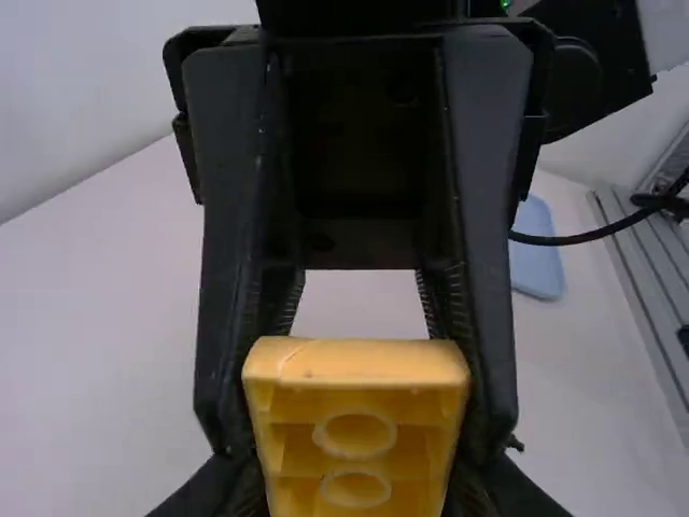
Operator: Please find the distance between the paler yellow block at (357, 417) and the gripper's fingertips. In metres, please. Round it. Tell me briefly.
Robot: 0.03 m away.
